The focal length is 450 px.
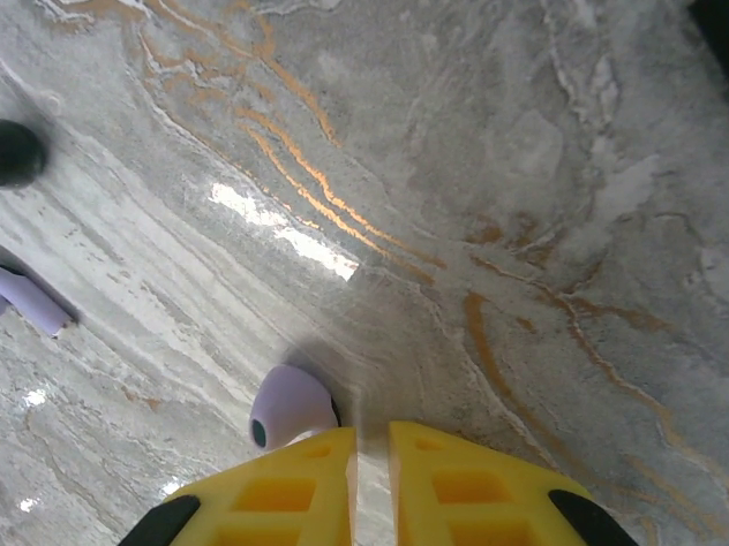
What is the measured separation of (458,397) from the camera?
0.275 feet

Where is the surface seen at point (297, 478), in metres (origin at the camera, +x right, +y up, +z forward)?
(-0.011, -0.032, 0.071)

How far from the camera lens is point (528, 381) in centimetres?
7.8

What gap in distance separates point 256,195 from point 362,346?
3.4 centimetres

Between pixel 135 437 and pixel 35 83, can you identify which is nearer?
pixel 35 83

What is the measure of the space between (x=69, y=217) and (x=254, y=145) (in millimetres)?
51

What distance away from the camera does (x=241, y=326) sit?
0.094 meters

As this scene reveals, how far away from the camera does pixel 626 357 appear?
2.78 inches

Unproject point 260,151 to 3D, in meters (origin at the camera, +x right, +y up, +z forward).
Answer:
(-0.018, 0.021, 0.077)

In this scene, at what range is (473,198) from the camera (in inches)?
2.70

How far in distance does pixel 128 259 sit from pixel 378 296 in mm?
56

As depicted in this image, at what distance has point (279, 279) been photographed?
86 millimetres

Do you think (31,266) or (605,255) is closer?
(605,255)

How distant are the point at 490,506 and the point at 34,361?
0.415ft

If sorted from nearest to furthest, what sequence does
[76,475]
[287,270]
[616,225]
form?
[616,225]
[287,270]
[76,475]

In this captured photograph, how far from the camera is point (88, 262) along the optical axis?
0.101 meters

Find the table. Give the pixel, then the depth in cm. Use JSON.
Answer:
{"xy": [516, 171], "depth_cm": 6.5}

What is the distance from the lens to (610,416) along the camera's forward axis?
76 mm
